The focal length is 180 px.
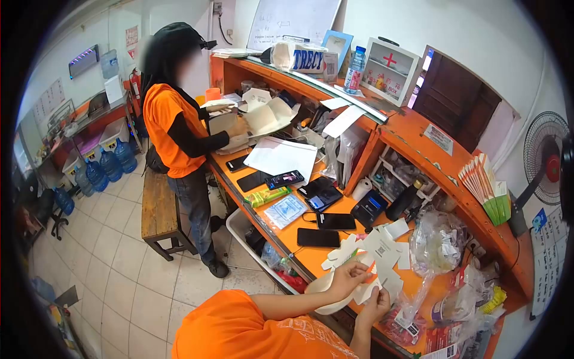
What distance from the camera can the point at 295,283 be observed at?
38.14 inches

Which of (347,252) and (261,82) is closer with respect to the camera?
(347,252)

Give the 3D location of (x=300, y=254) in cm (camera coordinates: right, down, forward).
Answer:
(2.5, 25.6, 60.0)

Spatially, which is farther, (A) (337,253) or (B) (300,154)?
(B) (300,154)

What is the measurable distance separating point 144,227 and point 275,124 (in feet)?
3.543

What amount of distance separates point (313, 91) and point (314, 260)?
62.6cm

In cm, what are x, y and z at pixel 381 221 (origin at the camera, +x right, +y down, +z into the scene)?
(39.5, 18.3, 74.4)

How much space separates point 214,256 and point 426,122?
1538mm

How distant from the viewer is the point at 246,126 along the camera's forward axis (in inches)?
34.72

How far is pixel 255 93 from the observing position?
3.781 ft

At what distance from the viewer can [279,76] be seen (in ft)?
2.438

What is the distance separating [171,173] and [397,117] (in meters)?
1.023

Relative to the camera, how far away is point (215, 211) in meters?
1.539

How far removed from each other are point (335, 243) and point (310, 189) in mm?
273

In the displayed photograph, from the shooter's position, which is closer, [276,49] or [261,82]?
[276,49]

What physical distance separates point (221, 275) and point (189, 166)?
87.9cm

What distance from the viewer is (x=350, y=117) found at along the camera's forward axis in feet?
1.817

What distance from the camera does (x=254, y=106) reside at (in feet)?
4.037

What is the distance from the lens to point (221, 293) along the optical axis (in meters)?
0.297

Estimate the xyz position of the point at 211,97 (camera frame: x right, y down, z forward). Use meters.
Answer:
(-0.608, -0.612, 1.165)

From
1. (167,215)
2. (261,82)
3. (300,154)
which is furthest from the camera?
(261,82)

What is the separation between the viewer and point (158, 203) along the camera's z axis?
3.347 feet

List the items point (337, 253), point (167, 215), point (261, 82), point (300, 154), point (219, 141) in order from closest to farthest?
1. point (337, 253)
2. point (219, 141)
3. point (300, 154)
4. point (167, 215)
5. point (261, 82)
